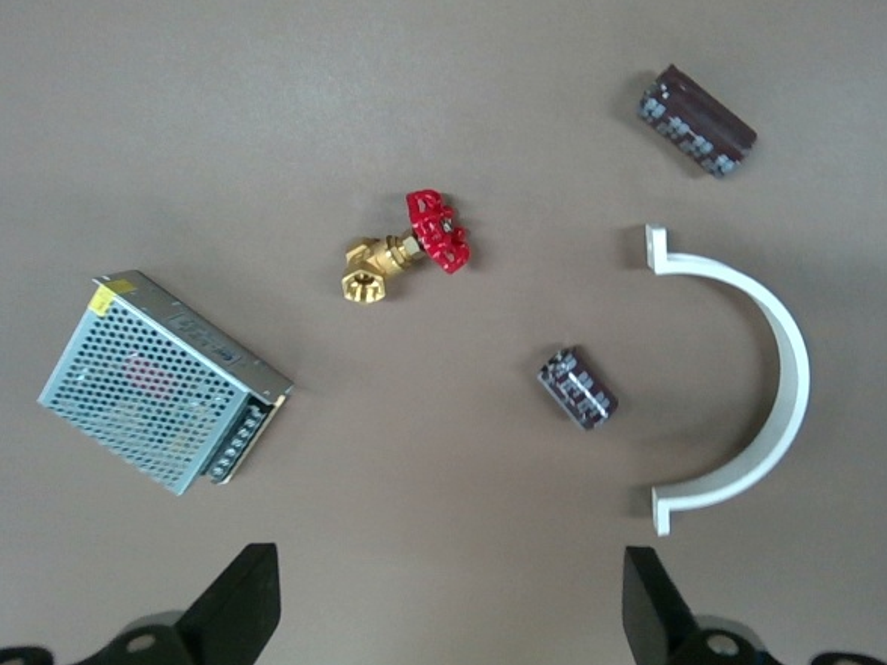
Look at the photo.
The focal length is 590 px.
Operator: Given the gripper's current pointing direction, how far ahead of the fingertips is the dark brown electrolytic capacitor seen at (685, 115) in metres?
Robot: Approx. 0.160 m
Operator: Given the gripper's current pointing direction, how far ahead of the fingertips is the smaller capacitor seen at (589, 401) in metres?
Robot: Approx. 0.196 m
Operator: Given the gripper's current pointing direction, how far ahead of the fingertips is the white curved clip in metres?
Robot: Approx. 0.205 m
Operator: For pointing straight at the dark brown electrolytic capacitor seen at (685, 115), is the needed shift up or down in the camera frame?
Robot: Up
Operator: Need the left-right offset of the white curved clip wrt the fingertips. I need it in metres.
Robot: Right 0.173 m
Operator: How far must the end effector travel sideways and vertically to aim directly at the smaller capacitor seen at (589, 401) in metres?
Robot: Right 0.072 m, up 0.017 m
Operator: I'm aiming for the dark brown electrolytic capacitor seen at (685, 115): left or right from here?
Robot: Right
